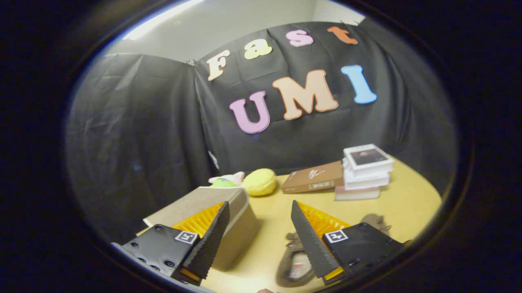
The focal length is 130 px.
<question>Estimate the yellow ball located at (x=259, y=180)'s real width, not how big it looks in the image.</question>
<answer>Around 153 mm, I'd say.</answer>
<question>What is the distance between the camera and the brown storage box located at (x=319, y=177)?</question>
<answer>Approximately 491 mm.</answer>
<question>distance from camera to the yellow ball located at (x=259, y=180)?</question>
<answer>Maybe 565 mm.</answer>
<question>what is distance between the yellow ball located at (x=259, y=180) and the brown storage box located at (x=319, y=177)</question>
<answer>I'd say 252 mm.</answer>
